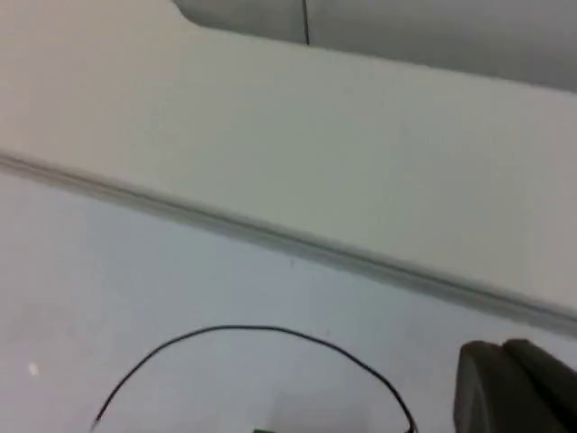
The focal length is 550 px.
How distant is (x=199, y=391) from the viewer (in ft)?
1.001

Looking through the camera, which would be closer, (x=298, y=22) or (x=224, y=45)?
(x=224, y=45)

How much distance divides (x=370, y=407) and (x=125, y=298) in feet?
0.522

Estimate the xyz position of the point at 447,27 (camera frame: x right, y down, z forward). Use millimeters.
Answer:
(125, -160, 433)

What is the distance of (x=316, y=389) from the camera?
0.984 feet

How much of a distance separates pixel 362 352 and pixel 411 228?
0.289 feet

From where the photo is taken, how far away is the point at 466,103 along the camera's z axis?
0.396 meters

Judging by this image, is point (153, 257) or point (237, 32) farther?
point (237, 32)

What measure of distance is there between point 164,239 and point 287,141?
11.2 cm

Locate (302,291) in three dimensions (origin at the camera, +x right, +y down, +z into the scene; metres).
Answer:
(0.009, 0.036, 0.329)

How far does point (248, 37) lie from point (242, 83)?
0.173 feet

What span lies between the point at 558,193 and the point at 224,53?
27.0 cm

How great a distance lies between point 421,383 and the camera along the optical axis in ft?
0.973

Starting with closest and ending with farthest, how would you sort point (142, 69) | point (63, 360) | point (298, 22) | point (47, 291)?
point (63, 360) < point (47, 291) < point (142, 69) < point (298, 22)

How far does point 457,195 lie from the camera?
0.357m

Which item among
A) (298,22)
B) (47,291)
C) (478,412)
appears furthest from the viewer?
(298,22)

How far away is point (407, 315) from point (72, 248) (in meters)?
0.217

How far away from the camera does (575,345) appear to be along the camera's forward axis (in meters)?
0.300

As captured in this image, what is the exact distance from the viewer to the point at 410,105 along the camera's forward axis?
0.399 meters

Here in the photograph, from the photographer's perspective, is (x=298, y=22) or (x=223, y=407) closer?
(x=223, y=407)

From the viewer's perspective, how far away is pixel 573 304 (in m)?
0.313

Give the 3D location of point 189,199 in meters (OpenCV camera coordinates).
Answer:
(-0.066, -0.022, 0.374)

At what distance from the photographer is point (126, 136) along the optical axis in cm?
41.1
